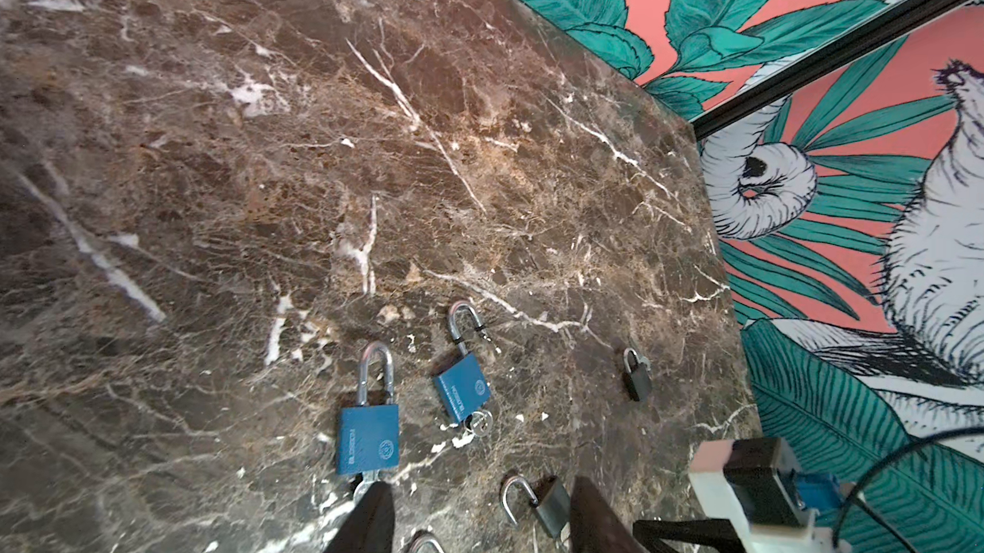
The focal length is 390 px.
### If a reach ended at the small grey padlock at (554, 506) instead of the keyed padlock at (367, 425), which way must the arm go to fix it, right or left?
left

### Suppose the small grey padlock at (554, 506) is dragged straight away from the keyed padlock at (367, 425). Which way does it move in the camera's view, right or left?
right

